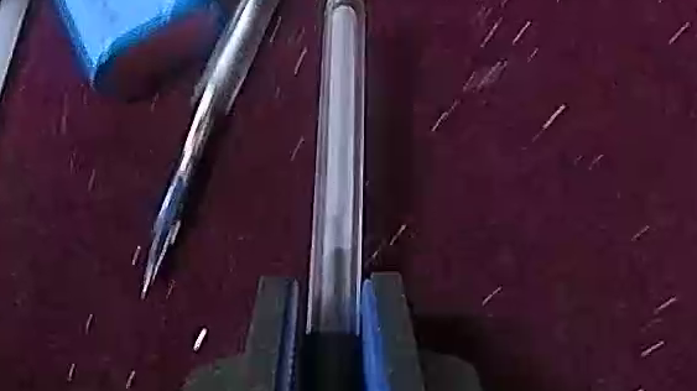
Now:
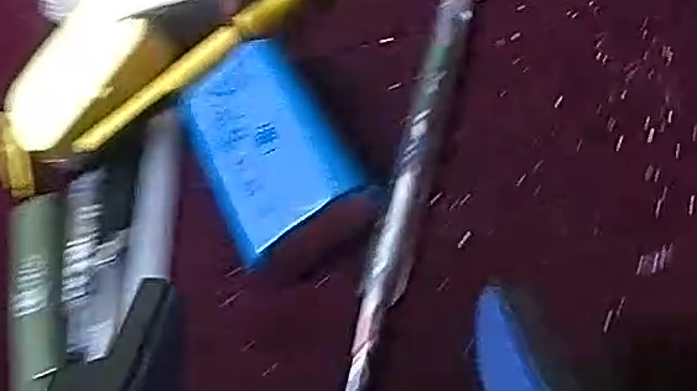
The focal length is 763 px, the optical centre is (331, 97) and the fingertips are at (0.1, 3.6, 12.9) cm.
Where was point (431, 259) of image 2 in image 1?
[266, 76]
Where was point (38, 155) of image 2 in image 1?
out of view
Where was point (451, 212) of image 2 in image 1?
[289, 41]
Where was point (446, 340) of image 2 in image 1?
[276, 143]
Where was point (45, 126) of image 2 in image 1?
out of view
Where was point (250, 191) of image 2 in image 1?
[96, 10]
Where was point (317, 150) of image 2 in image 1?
out of view
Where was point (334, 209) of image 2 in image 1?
[178, 24]
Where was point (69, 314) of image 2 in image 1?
out of view
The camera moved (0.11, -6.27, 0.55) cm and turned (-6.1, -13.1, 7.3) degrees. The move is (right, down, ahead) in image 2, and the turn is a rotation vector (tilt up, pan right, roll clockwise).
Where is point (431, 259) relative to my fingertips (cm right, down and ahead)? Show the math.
Same point in image 1: (266, 76)
Lens distortion: small
Without the rotation = (266, 76) rotated by (6.1, 13.1, -7.3) degrees = (434, -9)
Parallax in y = -9 - 259 = -268 px
Pixels from centre = -9 - 97 = -106 px
Depth = (focal length · move down - pixels from centre · move ahead) / parallax = (763 · (-6.27) - (-106) · 0.55) / (-268) = (-4784.01 - (-58.3)) / (-268) = -4725.71 / (-268) = 17.6 cm
Right of the camera = (x - centre x) · depth / focal length = (431 - 331) · 17.6 / 763 = 2.3 cm
Down from the camera = (y - centre y) · depth / focal length = (259 - 97) · 17.6 / 763 = 3.7 cm
From the fingertips = (right, down, depth) - fingertips = (2.3, 3.7, 17.6) - (0.1, 3.6, 12.9) = (2.2, 0.1, 4.7) cm
Between the fingers? no
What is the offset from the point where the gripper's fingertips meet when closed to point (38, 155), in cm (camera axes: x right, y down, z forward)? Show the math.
Same point in image 1: out of view, so can't triangulate
Depth by eye ≈ 25.3 cm
Right of the camera ≈ -10.3 cm
Down from the camera ≈ 2.0 cm
From the fingertips = (right, down, depth) - fingertips = (-10.3, 2.0, 25.3) - (0.1, 3.6, 12.9) = (-10.4, -1.6, 12.4) cm
Between the fingers? no
